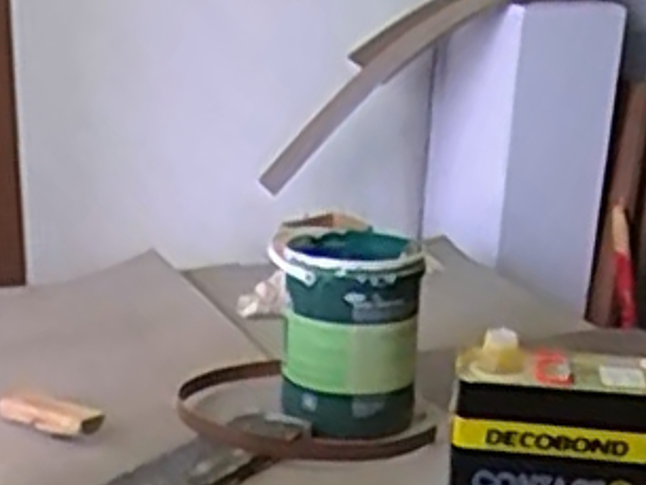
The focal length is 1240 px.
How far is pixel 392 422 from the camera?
1.475 m

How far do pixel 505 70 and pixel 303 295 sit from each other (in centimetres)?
119.1

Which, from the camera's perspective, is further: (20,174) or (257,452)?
(20,174)

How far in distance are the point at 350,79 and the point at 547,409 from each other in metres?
1.594

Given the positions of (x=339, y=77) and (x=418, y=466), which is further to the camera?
(x=339, y=77)

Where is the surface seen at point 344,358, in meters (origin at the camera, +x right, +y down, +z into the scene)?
(0.024, 0.133, 1.404)

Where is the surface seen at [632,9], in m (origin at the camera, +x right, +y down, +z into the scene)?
(0.644, -0.484, 2.605)

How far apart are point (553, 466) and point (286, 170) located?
4.782ft

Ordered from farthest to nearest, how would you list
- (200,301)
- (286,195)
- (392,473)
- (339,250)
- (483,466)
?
(286,195) > (200,301) > (339,250) > (392,473) > (483,466)

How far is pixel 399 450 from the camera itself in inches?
54.00

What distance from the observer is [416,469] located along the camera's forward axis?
1.346m

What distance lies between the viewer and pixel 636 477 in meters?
0.972

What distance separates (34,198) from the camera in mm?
2360

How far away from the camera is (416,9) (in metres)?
2.611

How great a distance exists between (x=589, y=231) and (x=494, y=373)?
6.132 ft

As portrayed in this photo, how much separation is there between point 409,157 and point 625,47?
514 millimetres

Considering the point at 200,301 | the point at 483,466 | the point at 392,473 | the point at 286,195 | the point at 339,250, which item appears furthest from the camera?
the point at 286,195

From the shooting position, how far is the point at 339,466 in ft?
4.404

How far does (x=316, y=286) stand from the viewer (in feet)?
4.733

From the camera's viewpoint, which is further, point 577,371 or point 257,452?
point 257,452

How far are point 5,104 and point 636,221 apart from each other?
1281 millimetres

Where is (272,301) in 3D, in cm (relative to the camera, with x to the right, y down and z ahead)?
(-7.8, 9.2, 191.0)

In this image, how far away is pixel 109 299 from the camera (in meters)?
2.173
